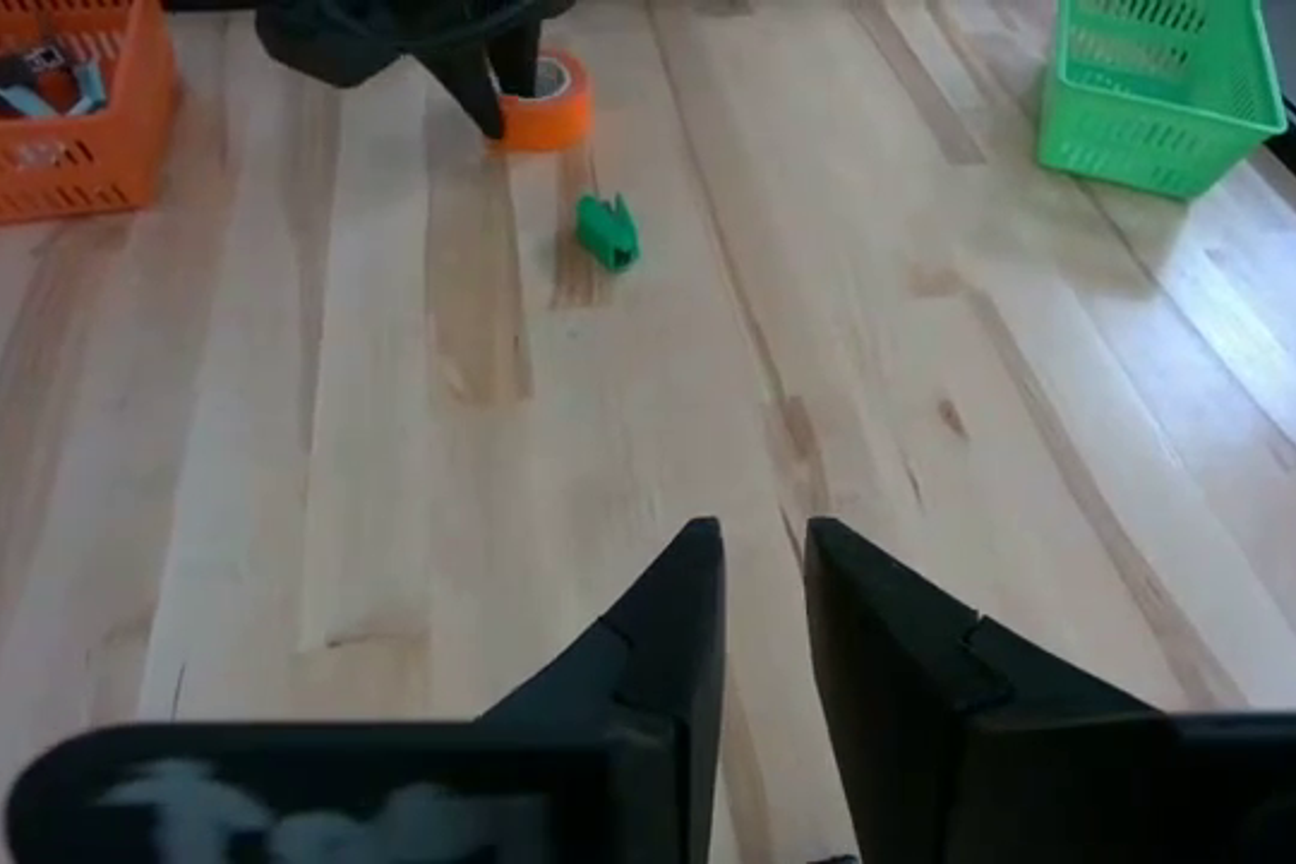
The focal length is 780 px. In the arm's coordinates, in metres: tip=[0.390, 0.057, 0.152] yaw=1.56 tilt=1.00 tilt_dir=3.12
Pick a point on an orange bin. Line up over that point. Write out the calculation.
Orange bin: at (63, 166)
Spot straight below the gripper: (734, 803)
Gap right in the image ≈ -0.291 m
Gap up in the image ≈ 0.243 m
Image right, in the arm's axes = (cos(yaw), sin(yaw)) = (cos(1.56), sin(1.56)) = (0.011, 1.000)
Image up, in the arm's axes = (-sin(yaw), cos(yaw)) = (-1.000, 0.011)
Move = gap right × image right + gap up × image up = -0.291 × (0.011, 1.000) + 0.243 × (-1.000, 0.011) = (-0.246, -0.288) m
Target = tip + move = (0.390, 0.057) + (-0.246, -0.288) = (0.144, -0.231) m
Distance to move = √((-0.246)² + (-0.288)²) = 0.379 m
Lined up before moving (within 0.02 m)? 0.379 ≥ 0.02, so no
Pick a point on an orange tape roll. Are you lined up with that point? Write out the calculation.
Orange tape roll: at (548, 121)
Spot straight below the gripper: (734, 803)
Gap right in the image ≈ -0.090 m
Gap up in the image ≈ 0.318 m
Image right, in the arm's axes = (cos(yaw), sin(yaw)) = (cos(1.56), sin(1.56)) = (0.011, 1.000)
Image up, in the arm's axes = (-sin(yaw), cos(yaw)) = (-1.000, 0.011)
Move = gap right × image right + gap up × image up = -0.090 × (0.011, 1.000) + 0.318 × (-1.000, 0.011) = (-0.319, -0.087) m
Target = tip + move = (0.390, 0.057) + (-0.319, -0.087) = (0.071, -0.030) m
Distance to move = √((-0.319)² + (-0.087)²) = 0.331 m
Lined up (within 0.02 m)? 0.331 ≥ 0.02, so no
